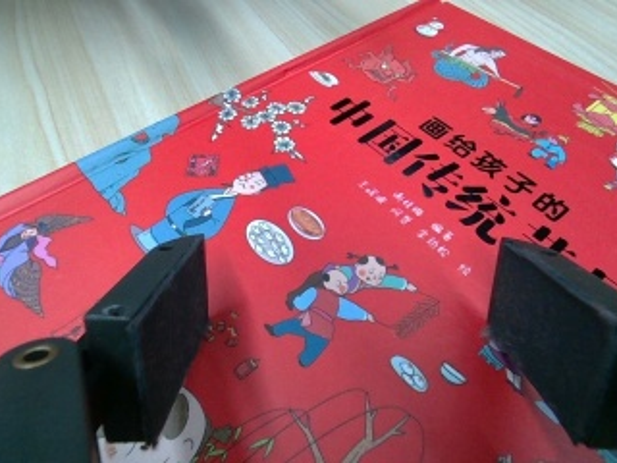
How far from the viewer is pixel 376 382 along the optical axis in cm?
9.6

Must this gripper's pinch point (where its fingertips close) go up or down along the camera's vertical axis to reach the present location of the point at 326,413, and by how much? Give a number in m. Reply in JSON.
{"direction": "down", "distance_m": 0.032}

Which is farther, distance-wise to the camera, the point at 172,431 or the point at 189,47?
the point at 189,47

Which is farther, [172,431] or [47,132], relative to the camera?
[47,132]

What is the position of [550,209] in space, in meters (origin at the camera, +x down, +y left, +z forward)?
(-0.007, -0.072, 0.125)

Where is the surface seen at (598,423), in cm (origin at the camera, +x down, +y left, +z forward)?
(2.9, -4.3, 6.2)

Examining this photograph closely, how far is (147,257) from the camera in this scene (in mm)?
82

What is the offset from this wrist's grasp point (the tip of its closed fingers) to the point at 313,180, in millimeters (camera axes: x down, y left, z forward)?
(-25, 7, 19)

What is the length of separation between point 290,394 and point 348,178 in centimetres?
6.8

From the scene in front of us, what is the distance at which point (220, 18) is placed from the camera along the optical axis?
207 millimetres

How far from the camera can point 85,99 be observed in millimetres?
170

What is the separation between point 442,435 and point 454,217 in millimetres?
60

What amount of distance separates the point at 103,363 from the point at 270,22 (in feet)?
0.615

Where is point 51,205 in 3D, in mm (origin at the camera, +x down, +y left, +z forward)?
(-8, 79, 127)

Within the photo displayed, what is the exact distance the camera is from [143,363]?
6.3cm

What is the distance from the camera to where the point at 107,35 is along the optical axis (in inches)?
7.82

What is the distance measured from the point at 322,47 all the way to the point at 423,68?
42 millimetres

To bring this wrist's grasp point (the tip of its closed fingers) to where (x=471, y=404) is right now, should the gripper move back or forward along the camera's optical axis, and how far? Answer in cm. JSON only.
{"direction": "back", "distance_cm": 1.9}

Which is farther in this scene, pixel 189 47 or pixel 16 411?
pixel 189 47

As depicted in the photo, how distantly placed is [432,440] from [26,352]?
0.257 ft

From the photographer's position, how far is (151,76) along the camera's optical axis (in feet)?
0.589

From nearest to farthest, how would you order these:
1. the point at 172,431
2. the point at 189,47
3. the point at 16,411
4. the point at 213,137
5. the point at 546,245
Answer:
1. the point at 16,411
2. the point at 172,431
3. the point at 546,245
4. the point at 213,137
5. the point at 189,47

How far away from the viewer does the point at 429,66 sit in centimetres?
16.6

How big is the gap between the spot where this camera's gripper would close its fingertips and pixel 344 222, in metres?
0.015

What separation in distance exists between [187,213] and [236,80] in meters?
0.079

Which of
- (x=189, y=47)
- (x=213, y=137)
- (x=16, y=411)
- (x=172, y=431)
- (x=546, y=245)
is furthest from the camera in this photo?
(x=189, y=47)

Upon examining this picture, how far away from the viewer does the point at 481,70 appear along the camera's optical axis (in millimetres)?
165
